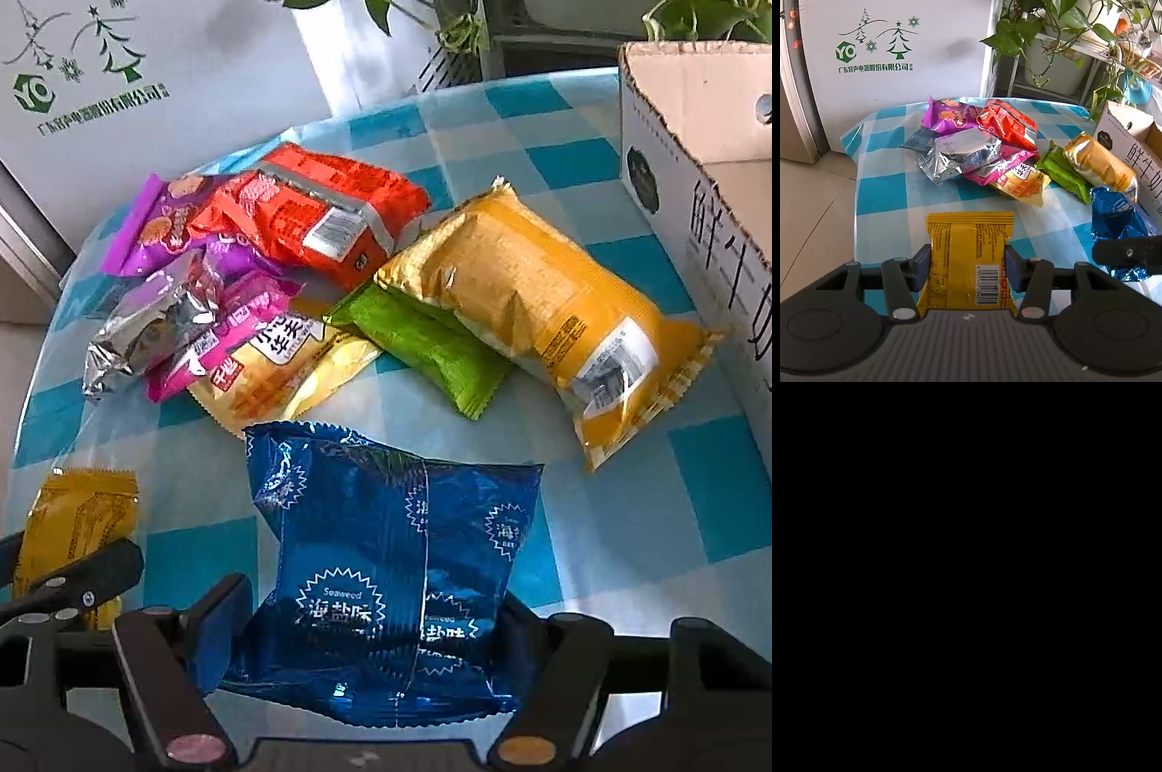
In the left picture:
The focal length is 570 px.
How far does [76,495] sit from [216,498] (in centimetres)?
6.3

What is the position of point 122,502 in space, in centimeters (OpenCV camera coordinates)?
(-9.7, 4.2, 19.1)

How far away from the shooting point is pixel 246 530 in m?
0.23

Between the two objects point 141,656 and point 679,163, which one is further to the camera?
point 679,163

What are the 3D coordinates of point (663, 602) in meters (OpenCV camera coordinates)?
(0.098, 0.073, 0.172)

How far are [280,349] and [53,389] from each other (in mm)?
168

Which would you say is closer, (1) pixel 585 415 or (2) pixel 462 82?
(1) pixel 585 415

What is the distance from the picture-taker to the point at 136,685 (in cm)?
6.2

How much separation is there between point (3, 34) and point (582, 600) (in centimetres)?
67.4

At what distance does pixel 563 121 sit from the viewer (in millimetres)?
361

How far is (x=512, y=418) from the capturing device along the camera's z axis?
0.740 feet

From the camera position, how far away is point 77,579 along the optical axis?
0.502 feet

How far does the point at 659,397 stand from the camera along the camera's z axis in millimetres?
188

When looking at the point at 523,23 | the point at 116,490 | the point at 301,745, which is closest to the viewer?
the point at 301,745

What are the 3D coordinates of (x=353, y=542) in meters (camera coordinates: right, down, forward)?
(-0.007, 0.032, 0.115)

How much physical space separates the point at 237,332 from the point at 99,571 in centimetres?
12.1

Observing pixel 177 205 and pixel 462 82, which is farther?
pixel 462 82

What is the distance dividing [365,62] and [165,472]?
1.272ft

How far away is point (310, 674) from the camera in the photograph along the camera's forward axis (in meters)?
0.11

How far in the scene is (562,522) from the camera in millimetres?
198

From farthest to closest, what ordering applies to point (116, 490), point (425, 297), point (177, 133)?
point (177, 133), point (425, 297), point (116, 490)

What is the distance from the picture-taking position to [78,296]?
37.0 centimetres

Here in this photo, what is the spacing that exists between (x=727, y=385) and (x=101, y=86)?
0.56 metres
